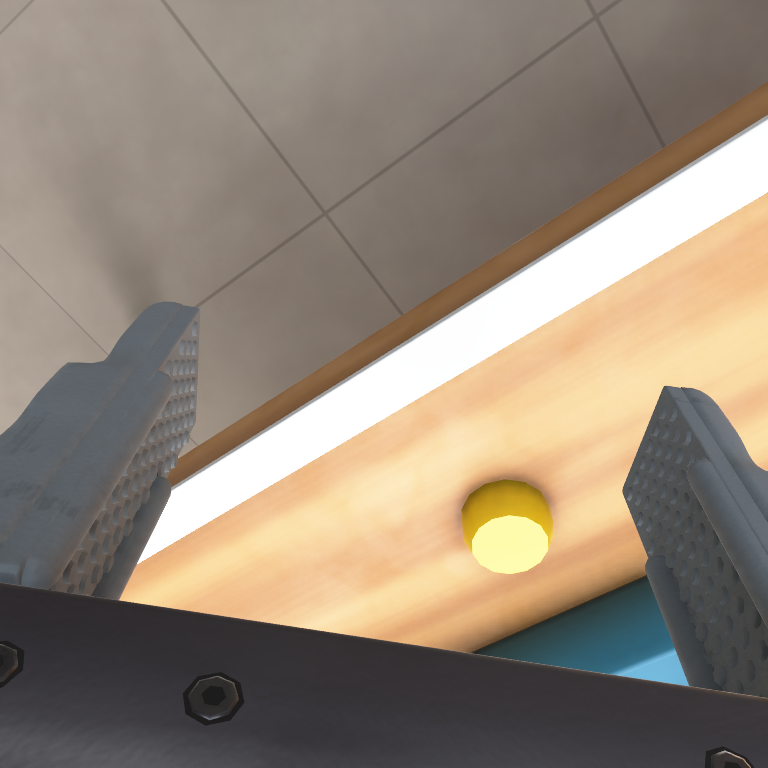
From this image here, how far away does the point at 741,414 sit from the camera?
0.323 m

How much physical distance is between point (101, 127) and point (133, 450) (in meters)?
1.070

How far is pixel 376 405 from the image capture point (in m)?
0.323

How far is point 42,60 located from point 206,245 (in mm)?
327

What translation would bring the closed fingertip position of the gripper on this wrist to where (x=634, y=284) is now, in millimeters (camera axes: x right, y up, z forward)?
(95, 45, 143)

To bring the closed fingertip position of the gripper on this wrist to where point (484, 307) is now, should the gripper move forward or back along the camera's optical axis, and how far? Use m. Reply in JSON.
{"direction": "forward", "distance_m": 0.145}

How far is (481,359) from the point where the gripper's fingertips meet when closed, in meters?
0.161

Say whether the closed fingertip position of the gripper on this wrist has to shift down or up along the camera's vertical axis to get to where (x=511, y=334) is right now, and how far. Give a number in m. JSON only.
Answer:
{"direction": "up", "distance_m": 0.025}

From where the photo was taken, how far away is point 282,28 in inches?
37.87

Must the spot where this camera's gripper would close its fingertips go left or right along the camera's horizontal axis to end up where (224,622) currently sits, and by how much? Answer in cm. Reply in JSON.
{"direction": "left", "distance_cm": 2.2}

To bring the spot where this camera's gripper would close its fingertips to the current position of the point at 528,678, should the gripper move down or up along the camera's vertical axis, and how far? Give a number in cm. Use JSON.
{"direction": "down", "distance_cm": 2.2}

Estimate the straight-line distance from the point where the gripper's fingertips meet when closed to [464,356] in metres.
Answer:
0.159

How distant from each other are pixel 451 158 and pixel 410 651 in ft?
3.388

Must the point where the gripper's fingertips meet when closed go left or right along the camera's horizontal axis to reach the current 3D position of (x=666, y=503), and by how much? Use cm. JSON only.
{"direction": "right", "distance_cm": 4.6}

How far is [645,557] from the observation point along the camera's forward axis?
1.203 feet

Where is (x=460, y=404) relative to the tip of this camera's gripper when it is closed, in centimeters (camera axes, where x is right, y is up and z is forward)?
(2.7, -0.5, 17.5)

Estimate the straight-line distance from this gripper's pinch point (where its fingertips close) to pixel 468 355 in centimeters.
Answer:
15.9

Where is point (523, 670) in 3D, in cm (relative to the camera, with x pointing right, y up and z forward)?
(1.3, -2.6, 6.6)

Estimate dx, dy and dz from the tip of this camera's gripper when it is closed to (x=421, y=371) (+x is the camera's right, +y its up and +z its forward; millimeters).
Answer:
(8, 10, 161)

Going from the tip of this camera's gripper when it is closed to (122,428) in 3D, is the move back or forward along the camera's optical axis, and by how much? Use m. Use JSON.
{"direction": "back", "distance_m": 0.048}
